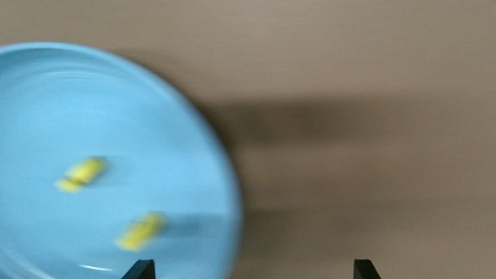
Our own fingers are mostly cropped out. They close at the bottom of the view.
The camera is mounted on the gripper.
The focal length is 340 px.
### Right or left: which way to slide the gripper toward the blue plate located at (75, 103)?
left

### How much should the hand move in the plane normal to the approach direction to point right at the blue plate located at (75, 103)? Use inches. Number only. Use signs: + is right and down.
-4, -3

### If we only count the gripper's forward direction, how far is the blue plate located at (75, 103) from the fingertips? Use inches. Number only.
2

